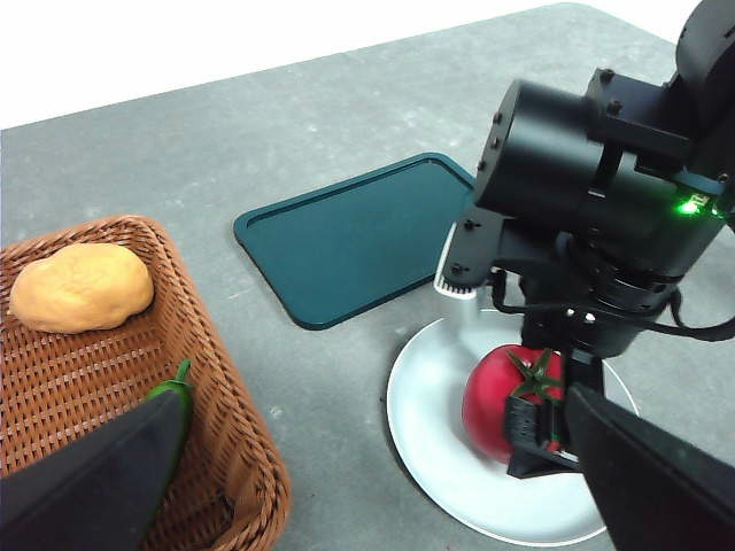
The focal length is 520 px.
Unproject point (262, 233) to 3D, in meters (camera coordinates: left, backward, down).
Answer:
(0.112, -0.512, -0.042)

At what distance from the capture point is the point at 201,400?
348mm

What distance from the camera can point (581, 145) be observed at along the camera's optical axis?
21.9 cm

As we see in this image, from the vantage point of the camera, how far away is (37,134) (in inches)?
23.76

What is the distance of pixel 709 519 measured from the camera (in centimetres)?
7.5

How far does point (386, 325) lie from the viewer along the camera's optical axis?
0.45 meters

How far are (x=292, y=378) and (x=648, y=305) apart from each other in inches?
10.16

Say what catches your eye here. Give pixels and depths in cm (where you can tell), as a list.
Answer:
- green pepper [173,386]
- tomato [497,405]
- plate [418,396]: 40.0 cm

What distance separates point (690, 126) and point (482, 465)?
25.4 cm

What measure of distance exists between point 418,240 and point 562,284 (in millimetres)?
263

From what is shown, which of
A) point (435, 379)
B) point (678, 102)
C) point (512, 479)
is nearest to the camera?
point (678, 102)

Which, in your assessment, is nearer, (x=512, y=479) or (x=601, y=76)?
(x=601, y=76)

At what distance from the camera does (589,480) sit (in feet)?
0.36

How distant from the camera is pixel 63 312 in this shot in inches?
14.47

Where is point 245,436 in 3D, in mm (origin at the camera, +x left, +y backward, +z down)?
(77, -306, 94)

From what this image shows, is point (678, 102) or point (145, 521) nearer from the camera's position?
point (145, 521)

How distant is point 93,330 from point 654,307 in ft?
1.28

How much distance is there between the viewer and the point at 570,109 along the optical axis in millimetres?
223
